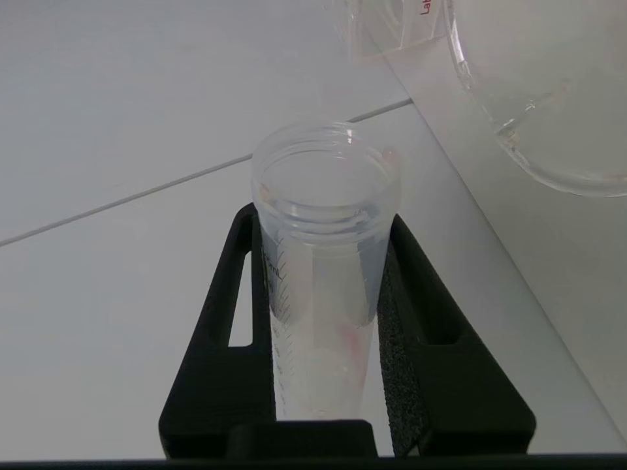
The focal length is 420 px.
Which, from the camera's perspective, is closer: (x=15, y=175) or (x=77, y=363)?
(x=77, y=363)

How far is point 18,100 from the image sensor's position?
0.44 m

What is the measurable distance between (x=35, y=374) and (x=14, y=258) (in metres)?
0.11

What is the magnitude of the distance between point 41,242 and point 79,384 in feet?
0.45

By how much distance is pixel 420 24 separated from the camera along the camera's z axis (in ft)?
0.97

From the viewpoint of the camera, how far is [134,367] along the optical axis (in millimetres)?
320

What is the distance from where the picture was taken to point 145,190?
380mm

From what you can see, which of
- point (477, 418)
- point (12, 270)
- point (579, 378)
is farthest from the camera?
point (12, 270)

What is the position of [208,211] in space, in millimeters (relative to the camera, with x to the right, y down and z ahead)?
(-94, -21, 369)

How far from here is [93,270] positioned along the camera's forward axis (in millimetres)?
352

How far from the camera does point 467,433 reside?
2.56 inches

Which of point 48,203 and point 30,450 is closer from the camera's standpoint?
point 30,450

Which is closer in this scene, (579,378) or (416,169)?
(579,378)

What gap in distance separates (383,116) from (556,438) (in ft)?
0.95

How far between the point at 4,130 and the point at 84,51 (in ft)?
0.42

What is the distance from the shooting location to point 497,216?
35.7 cm

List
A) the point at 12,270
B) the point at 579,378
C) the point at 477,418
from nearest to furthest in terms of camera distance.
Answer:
1. the point at 477,418
2. the point at 579,378
3. the point at 12,270

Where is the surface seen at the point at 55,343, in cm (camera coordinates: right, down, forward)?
(-21.1, 8.9, 33.0)

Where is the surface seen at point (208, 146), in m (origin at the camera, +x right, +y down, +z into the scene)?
(-0.101, -0.085, 0.397)

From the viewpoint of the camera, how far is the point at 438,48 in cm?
34.1

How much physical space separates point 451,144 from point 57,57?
1.463ft

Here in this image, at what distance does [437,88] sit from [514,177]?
99 mm

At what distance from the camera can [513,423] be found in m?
0.07
